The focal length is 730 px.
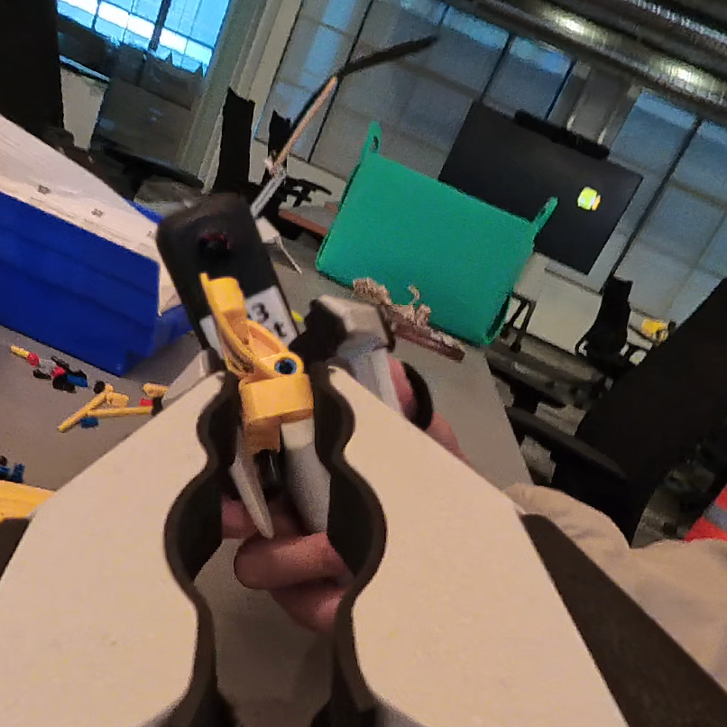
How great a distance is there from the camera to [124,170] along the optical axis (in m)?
1.731

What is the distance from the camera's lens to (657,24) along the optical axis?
5557 millimetres

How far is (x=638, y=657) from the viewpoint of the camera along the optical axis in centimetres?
7.6

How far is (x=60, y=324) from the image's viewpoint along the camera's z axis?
560 mm

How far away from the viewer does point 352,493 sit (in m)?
0.102

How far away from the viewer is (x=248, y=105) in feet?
10.909

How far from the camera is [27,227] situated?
53.6 centimetres

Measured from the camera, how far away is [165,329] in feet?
1.954
